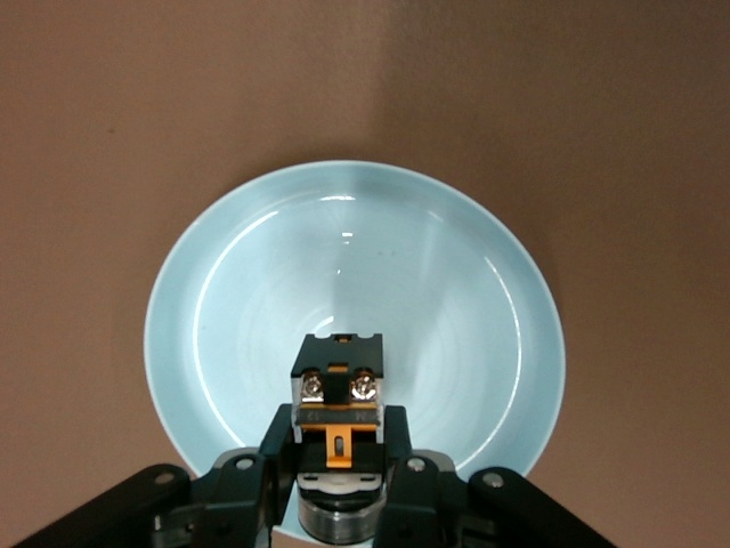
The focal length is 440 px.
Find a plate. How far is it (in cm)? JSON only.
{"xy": [323, 248], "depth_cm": 19.5}
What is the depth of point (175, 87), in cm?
18.8
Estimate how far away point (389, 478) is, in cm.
12.4
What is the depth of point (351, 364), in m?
0.14
